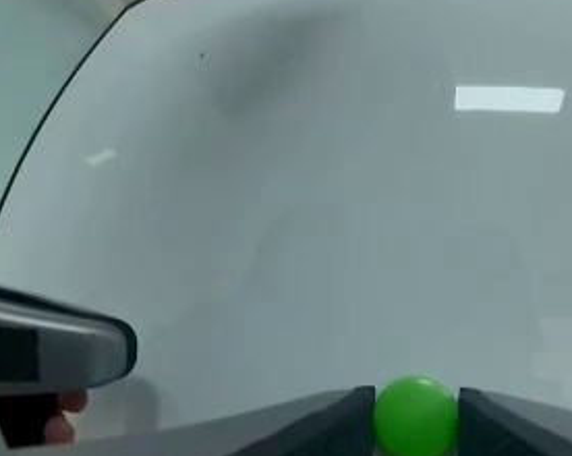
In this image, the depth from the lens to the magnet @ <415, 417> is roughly 9.2 cm.
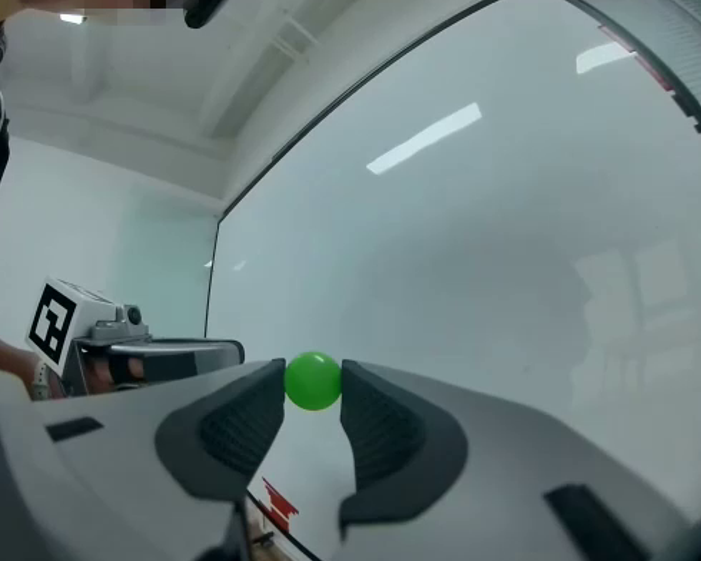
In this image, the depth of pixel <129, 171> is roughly 120.5 cm.
